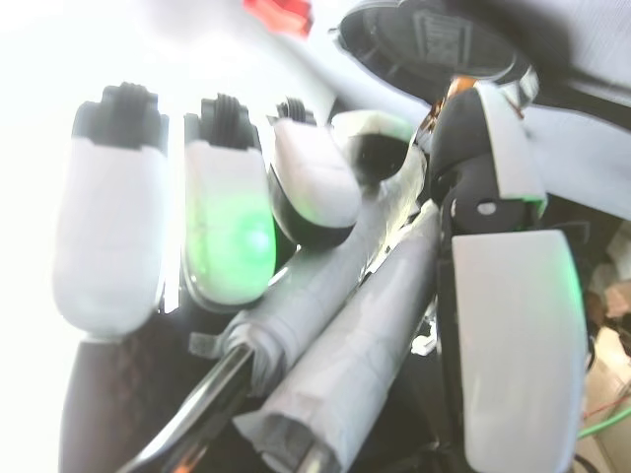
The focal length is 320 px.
What's the camera depth reading for the spot at pixel [360, 51] (metres)? Digits only. -> 0.273
What depth would a depth sensor at the camera report for the spot at pixel [382, 65] (metres)? Digits only. -> 0.280
What's the 3D distance the spot at pixel [360, 51] to the spot at pixel [382, 65] (metres)? Digits only. -> 0.023
